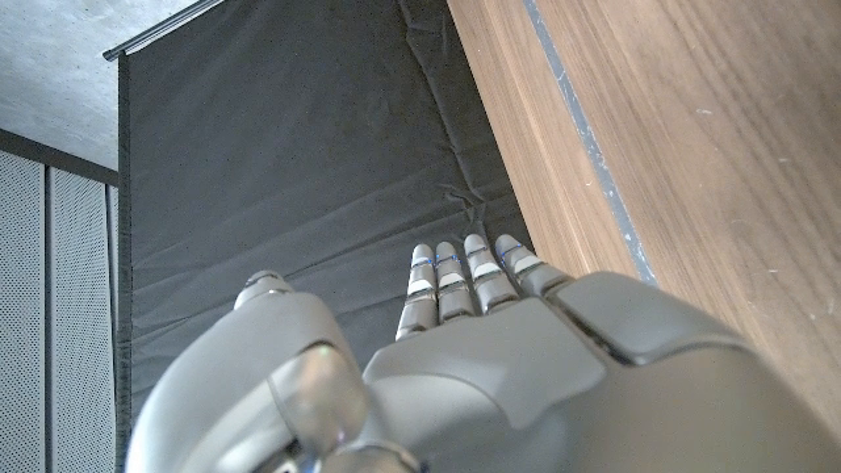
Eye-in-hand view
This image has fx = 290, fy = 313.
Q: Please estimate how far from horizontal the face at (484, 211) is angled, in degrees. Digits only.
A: 89
